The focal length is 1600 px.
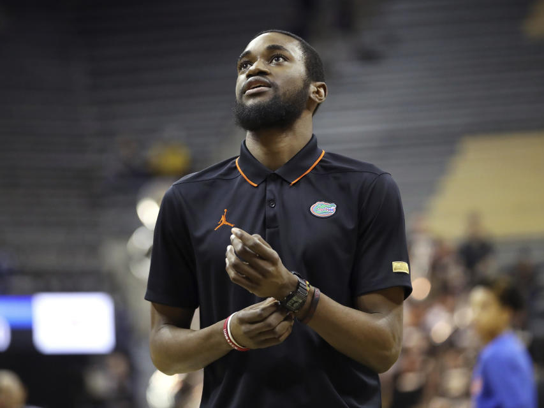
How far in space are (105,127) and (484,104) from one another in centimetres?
997

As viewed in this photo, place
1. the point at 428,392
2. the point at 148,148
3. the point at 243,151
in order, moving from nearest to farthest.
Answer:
the point at 243,151 → the point at 428,392 → the point at 148,148

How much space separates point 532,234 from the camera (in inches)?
1044

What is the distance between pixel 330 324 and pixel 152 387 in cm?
1595

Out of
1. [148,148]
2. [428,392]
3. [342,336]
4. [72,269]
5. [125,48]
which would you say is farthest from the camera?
[125,48]

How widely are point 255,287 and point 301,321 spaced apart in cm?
25

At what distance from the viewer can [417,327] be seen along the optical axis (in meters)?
18.3

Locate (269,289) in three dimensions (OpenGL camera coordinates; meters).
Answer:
(-0.01, -0.21, -3.89)

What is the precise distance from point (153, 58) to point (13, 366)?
685 inches

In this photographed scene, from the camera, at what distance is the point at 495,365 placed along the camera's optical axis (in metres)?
9.11

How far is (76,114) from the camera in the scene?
37.9 metres

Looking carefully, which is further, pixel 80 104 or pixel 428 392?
pixel 80 104

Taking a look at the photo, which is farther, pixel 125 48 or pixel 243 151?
pixel 125 48

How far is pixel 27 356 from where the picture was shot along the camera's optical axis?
76.6 ft

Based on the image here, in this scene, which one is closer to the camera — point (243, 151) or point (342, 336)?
point (342, 336)

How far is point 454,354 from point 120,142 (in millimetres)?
16106

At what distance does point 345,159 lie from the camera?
4.80 metres

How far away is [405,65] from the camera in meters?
33.3

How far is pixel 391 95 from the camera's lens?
32.7m

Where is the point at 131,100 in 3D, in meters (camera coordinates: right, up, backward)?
(-3.33, 2.45, -37.79)

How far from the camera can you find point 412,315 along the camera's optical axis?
61.4 ft

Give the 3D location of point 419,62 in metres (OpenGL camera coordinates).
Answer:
(3.07, 2.95, -33.21)

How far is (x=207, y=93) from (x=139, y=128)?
2.14 m
